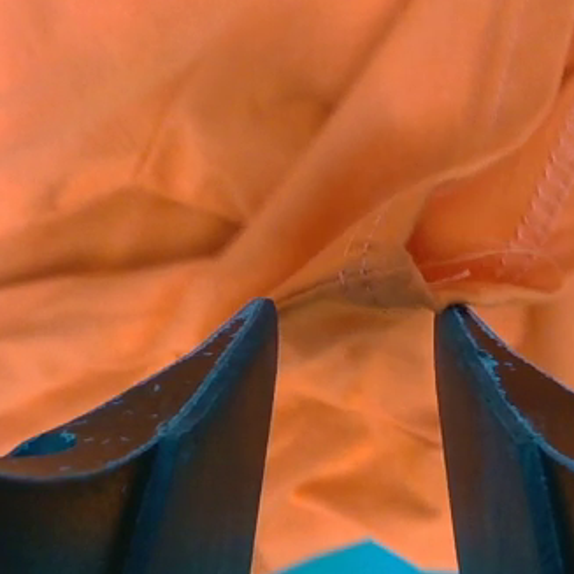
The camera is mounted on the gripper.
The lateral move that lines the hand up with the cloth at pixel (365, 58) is 2 mm to the right.
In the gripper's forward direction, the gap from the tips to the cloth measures 67 mm.
